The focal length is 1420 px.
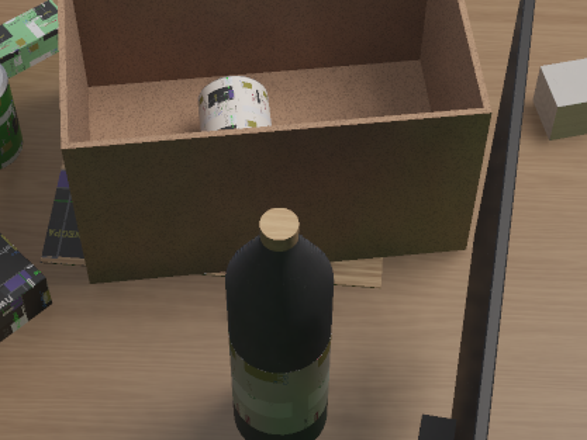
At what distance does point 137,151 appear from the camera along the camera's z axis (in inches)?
49.27

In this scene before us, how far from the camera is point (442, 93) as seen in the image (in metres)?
1.463

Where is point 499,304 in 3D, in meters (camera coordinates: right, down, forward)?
(0.120, 0.050, 0.835)

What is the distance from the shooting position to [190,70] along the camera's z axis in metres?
1.557

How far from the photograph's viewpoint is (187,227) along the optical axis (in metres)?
1.355

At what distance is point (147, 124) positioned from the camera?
153.0 cm

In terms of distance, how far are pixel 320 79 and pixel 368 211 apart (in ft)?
0.824

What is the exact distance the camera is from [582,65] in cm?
151.2

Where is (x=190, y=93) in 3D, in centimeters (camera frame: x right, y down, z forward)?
(-11.2, -13.8, 155.5)

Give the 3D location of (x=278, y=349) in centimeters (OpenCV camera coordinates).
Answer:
(-1.3, 10.5, 115.5)

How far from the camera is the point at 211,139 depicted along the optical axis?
1.250 m

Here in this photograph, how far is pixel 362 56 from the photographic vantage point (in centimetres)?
156.9

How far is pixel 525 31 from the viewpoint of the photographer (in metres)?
0.957
